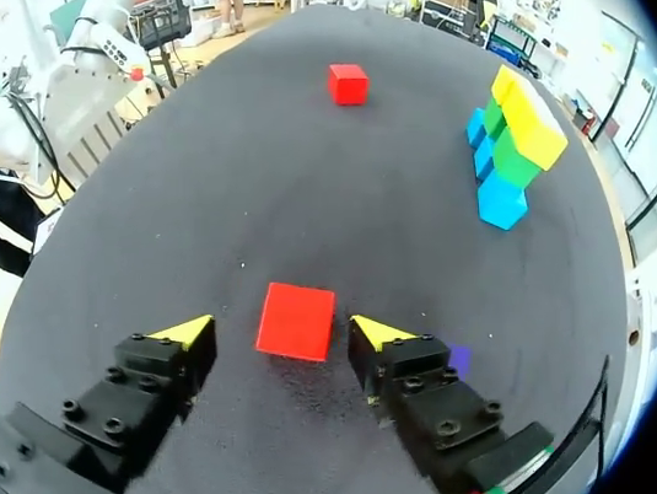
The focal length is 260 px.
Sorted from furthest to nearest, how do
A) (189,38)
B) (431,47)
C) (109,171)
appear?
(189,38) → (431,47) → (109,171)

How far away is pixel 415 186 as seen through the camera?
180 millimetres

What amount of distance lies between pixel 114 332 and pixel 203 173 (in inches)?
5.14

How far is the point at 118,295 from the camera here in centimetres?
12.5

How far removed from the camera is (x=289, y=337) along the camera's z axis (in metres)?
0.097

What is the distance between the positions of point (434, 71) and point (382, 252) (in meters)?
0.302

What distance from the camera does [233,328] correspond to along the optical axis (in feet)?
0.419

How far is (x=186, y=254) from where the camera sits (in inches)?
5.62

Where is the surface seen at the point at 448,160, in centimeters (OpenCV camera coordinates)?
(10.5, -7.1, 19.7)

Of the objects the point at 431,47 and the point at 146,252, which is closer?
the point at 146,252

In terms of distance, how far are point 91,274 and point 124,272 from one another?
0.112ft

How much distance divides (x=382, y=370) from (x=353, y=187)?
129mm

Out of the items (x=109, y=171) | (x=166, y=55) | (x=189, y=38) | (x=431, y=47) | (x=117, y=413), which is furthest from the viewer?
(x=189, y=38)

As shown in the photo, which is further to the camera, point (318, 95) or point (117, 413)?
point (318, 95)

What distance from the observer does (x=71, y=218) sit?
0.471 ft

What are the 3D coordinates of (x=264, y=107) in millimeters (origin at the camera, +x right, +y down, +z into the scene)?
(-56, -130, 211)

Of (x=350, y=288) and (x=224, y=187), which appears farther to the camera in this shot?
(x=224, y=187)

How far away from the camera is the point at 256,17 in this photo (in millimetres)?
2366

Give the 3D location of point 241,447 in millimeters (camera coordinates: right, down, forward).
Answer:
(-40, 105, 99)

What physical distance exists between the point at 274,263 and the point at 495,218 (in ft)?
0.534

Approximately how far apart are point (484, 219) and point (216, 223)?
192mm

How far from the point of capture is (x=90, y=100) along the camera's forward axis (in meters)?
0.249

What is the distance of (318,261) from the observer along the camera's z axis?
14.9cm
